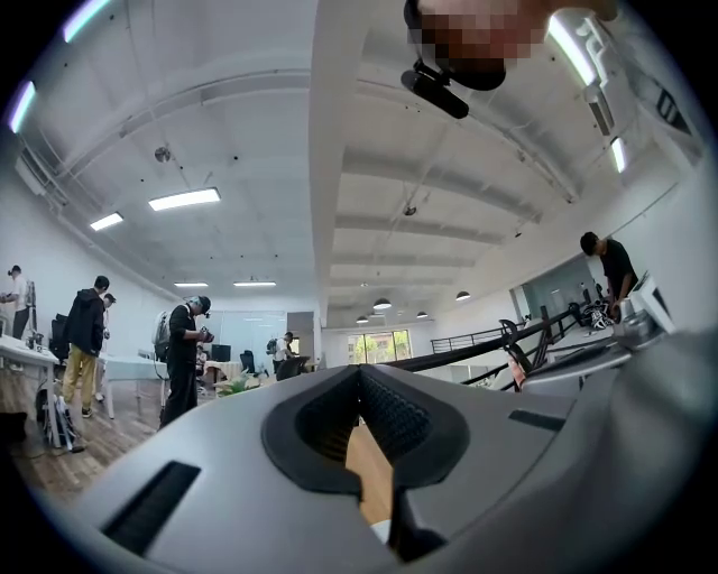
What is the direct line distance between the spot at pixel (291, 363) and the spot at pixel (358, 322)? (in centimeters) 562.6
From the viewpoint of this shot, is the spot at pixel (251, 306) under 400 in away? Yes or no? Yes
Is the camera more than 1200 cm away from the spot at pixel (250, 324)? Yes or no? No
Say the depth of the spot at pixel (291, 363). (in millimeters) 884
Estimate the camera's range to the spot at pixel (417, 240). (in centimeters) 441.8
